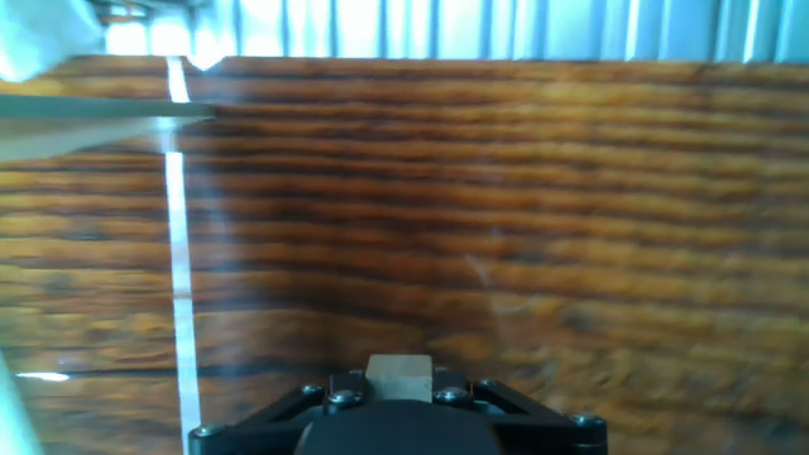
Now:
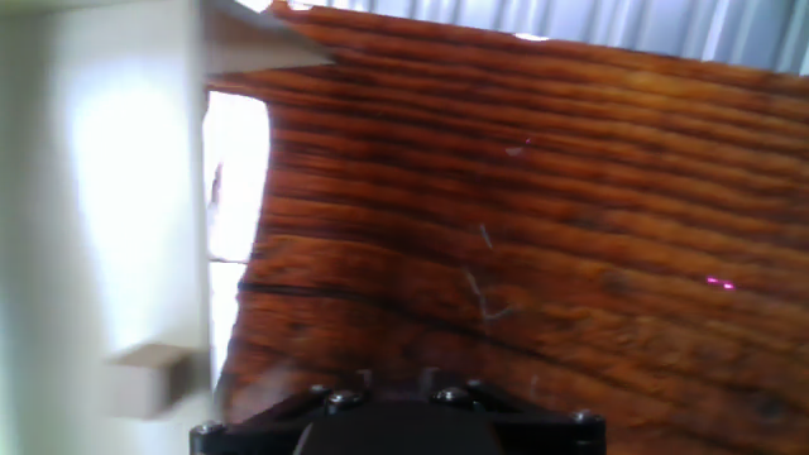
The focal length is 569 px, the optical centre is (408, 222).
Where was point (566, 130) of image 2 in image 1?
[488, 157]
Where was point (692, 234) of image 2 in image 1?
[647, 256]
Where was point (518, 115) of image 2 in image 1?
[432, 147]
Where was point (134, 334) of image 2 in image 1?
out of view
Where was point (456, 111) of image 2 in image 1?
[363, 152]
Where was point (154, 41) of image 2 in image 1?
out of view
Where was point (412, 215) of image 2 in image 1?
[334, 273]
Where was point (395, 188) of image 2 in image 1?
[310, 247]
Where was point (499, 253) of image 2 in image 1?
[436, 303]
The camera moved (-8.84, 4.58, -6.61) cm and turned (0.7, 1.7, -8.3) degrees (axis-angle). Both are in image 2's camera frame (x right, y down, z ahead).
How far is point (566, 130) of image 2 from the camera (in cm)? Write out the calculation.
In image 1: (488, 157)
Lens distortion: small
With the camera's turn undone = (488, 157) rotated by (-0.7, -1.7, 8.3) degrees = (479, 175)
Parallax in x = 479 − 566 = -87 px
Pixels from centre = 479 − 408 = 71 px
Depth = (focal length × move right − pixels from centre × move ahead) ÷ parallax = (569 × (-8.84) − 71 × (-6.61)) ÷ (-87) = (-5029.96 − (-469.31)) ÷ (-87) = -4560.65 ÷ (-87) = 52.4 cm
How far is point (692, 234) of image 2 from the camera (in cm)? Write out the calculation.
In image 1: (647, 256)
Lens distortion: small
With the camera's turn undone = (647, 256) rotated by (-0.7, -1.7, 8.3) degrees = (620, 295)
Parallax in x = 620 − 692 = -72 px
Pixels from centre = 620 − 408 = 212 px
Depth = (focal length × move right − pixels from centre × move ahead) ÷ parallax = (569 × (-8.84) − 212 × (-6.61)) ÷ (-72) = (-5029.96 − (-1401.32)) ÷ (-72) = -3628.64 ÷ (-72) = 50.4 cm
